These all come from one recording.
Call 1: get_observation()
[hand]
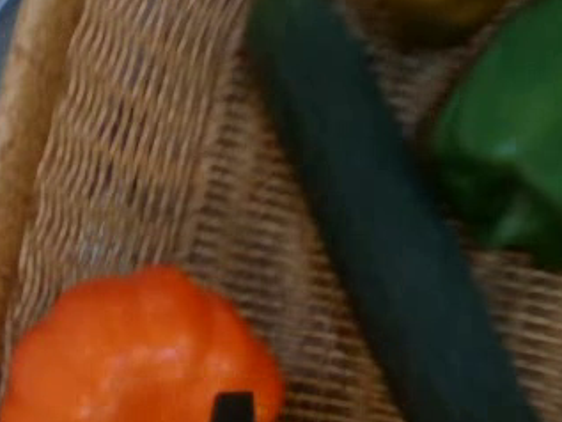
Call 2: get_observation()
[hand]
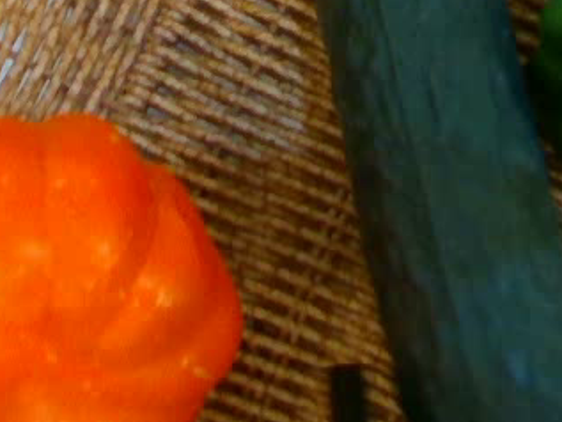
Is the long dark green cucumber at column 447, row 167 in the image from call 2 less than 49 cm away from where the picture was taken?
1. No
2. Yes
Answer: 2
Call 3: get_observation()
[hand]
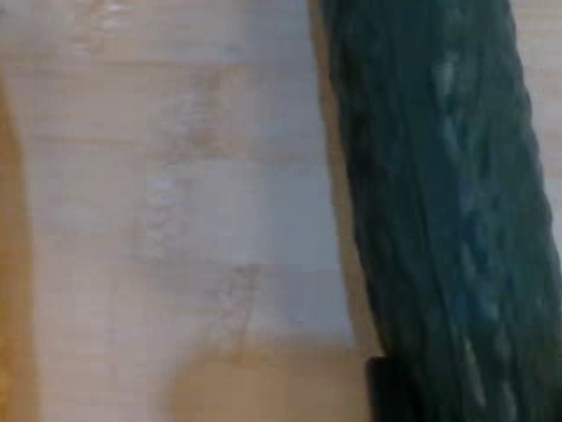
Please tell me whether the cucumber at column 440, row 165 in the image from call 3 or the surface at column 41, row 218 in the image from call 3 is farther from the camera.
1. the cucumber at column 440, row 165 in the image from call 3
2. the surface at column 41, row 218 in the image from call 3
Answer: 2
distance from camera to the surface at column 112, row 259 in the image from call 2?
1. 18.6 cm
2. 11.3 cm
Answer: 1
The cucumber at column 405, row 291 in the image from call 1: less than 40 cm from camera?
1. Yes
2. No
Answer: 1
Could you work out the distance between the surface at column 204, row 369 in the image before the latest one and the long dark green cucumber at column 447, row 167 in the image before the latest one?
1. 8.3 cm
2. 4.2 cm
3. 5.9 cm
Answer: 3
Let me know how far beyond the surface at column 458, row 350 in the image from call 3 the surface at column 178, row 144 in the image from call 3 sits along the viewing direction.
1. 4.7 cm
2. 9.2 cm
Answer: 2
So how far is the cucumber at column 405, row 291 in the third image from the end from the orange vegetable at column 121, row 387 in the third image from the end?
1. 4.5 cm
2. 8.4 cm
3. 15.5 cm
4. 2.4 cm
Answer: 2
